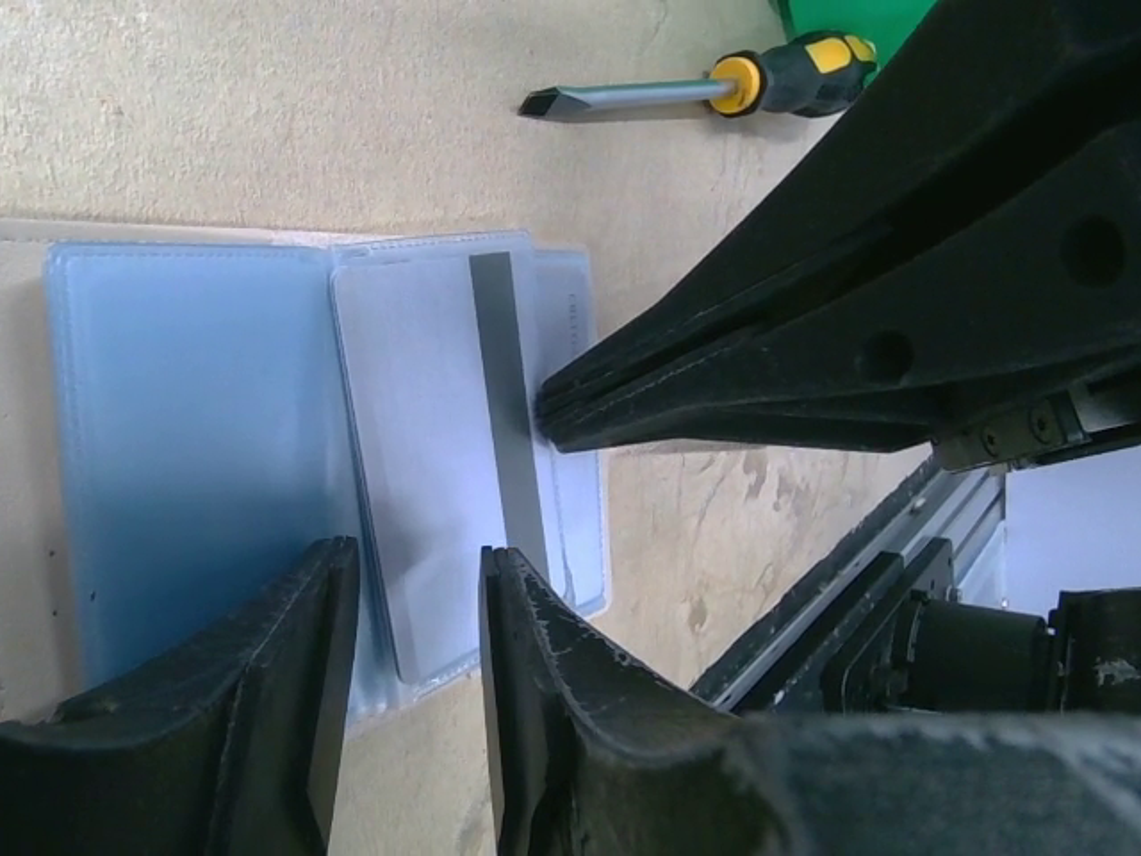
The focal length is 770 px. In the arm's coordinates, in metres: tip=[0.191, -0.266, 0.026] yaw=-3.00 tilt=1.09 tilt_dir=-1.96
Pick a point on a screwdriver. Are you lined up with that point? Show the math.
Screwdriver: pixel (799, 79)
Going straight down, the gripper lands at: (379, 554)
Offset right in the image: about 0.164 m
Offset up in the image: about 0.149 m
Image right, in the arm's axes = (cos(yaw), sin(yaw)) = (cos(-3.00), sin(-3.00)) = (-0.990, -0.141)
Image up, in the arm's axes = (-sin(yaw), cos(yaw)) = (0.141, -0.990)
Move = offset right * image right + offset up * image up = 0.164 * (-0.990, -0.141) + 0.149 * (0.141, -0.990) = (-0.141, -0.171) m
Target = tip + move = (0.191, -0.266) + (-0.141, -0.171) = (0.050, -0.437) m
Length of the move = sqrt((-0.141)^2 + (-0.171)^2) = 0.222 m
Lined up (within 0.02 m)? 0.222 >= 0.02, so no
